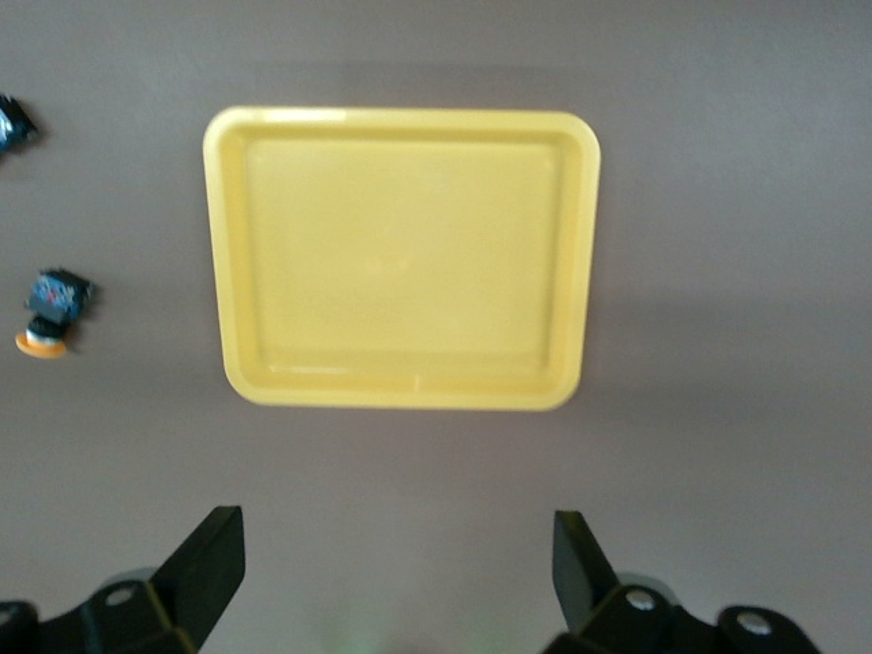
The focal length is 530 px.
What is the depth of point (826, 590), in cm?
58.1
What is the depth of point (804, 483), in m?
0.546
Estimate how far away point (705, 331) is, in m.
0.504
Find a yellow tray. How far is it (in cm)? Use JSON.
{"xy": [401, 251], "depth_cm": 48.8}
